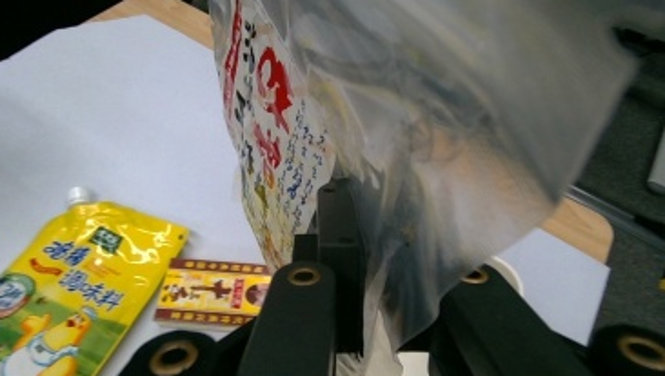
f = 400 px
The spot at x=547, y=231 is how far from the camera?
Close to 0.447 m.
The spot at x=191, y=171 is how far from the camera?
Close to 0.454 m.
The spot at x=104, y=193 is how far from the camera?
Close to 0.432 m.
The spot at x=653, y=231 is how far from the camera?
Close to 1.196 m.
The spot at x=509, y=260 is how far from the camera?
Close to 0.418 m.
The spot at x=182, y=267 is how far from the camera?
Close to 0.367 m.
